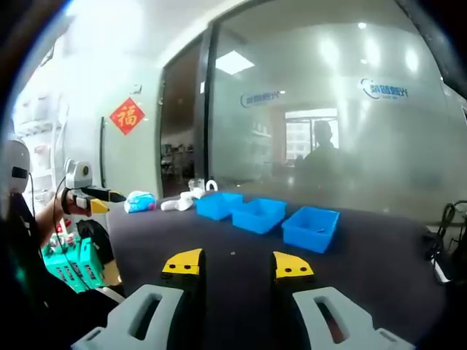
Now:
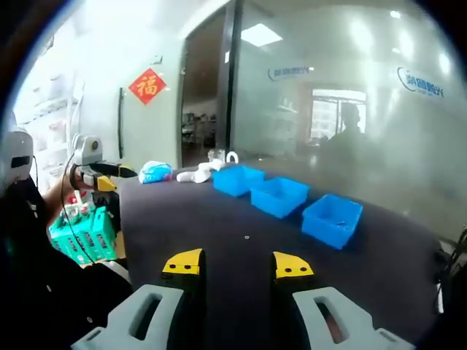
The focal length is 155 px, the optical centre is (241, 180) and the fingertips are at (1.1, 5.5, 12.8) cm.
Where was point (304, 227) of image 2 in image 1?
[285, 237]
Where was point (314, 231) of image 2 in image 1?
[295, 240]
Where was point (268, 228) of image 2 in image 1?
[252, 244]
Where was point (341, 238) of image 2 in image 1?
[321, 243]
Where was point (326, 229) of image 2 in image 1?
[307, 237]
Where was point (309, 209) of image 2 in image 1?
[287, 221]
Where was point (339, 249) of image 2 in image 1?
[321, 253]
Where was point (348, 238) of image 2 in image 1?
[328, 243]
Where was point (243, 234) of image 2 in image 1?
[229, 251]
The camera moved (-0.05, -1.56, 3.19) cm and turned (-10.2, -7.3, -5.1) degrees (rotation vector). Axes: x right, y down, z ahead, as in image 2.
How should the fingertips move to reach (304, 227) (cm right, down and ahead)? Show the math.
In image 1: (285, 237)
Lens distortion: too large to triangulate
Depth ≈ 31.2 cm
Right of the camera ≈ 14.0 cm
Down from the camera ≈ 10.4 cm
Offset = (right, down, depth) − fingertips = (14.0, 10.4, 31.2) − (1.1, 5.5, 12.8) = (12.9, 4.9, 18.4) cm
Would the fingertips close on that exact spot? no
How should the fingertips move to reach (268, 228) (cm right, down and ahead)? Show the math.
In image 1: (252, 244)
Lens distortion: too large to triangulate
Depth ≈ 33.2 cm
Right of the camera ≈ 6.1 cm
Down from the camera ≈ 10.8 cm
Offset = (right, down, depth) − fingertips = (6.1, 10.8, 33.2) − (1.1, 5.5, 12.8) = (5.0, 5.3, 20.4) cm
Would the fingertips close on that exact spot? no
